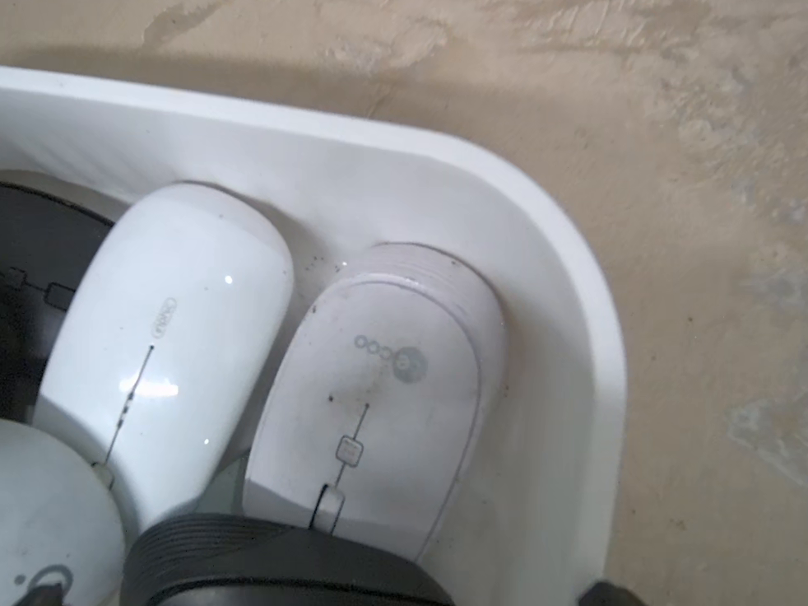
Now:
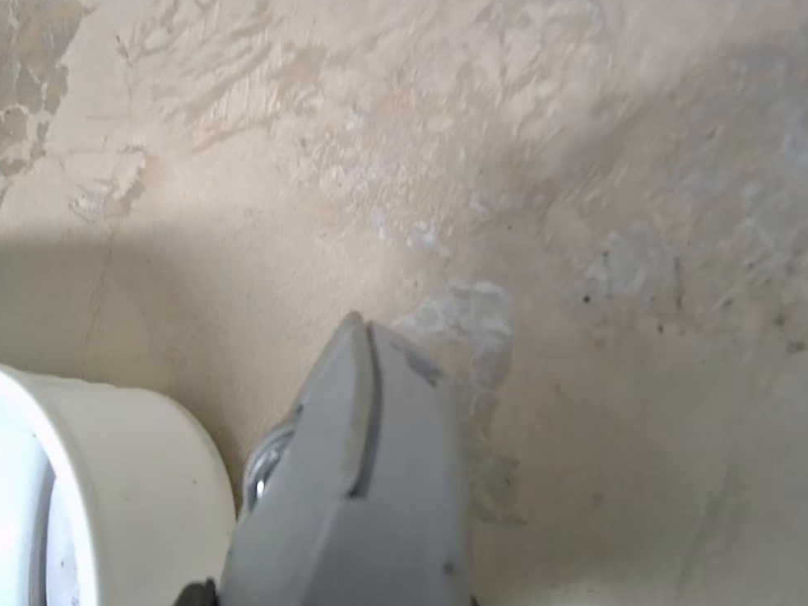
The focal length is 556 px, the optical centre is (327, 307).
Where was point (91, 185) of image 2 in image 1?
[359, 41]
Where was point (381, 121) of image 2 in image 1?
[763, 95]
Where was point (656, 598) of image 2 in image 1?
out of view
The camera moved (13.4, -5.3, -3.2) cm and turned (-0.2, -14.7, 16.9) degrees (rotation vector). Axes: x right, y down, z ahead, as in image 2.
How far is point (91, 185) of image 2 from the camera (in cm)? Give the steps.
Match in image 1: (359, 41)
Lens distortion: small, but non-square pixels can throw off triangulation
Estimated depth ≈ 23.1 cm
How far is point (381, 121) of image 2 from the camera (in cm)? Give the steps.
Match in image 1: (763, 95)
Lens distortion: small, but non-square pixels can throw off triangulation
Estimated depth ≈ 16.6 cm
